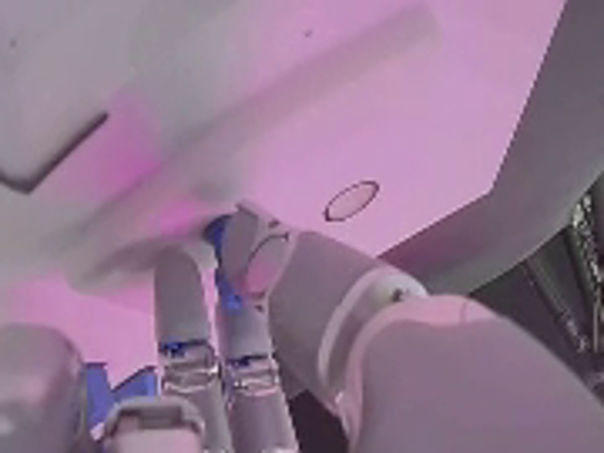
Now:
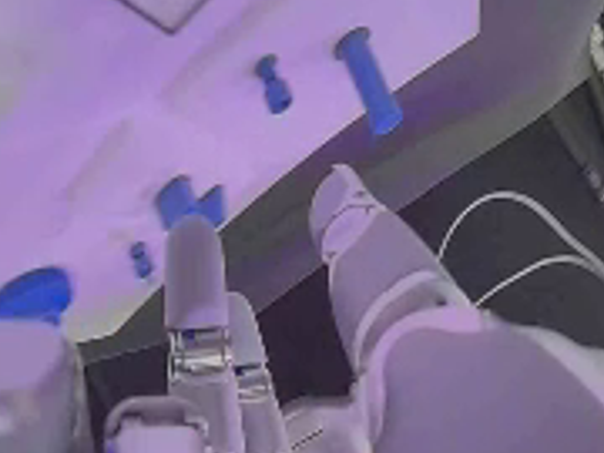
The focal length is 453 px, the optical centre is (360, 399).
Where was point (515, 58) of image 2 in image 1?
[516, 211]
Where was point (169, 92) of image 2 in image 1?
[74, 258]
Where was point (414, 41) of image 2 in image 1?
[425, 195]
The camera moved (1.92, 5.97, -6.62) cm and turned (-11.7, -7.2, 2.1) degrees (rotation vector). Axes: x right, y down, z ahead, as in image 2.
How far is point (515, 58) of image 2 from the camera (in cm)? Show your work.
Same point in image 1: (516, 211)
Lens distortion: too large to triangulate
Depth by eye ≈ 36.4 cm
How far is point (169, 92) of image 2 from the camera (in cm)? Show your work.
Same point in image 1: (74, 258)
Lens distortion: too large to triangulate
Depth by eye ≈ 17.3 cm
